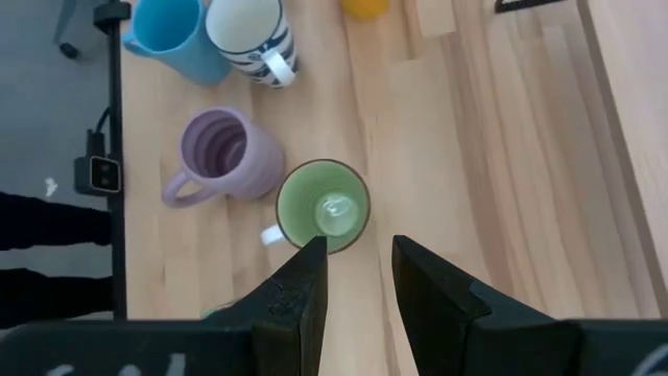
Q1. What distance along the pointing axis separates the jaws from the green mug at (320, 205), in cm?
A1. 27.9

Q2. Should you shift left or right to be lined up with the green mug at (320, 205)?
A2. left

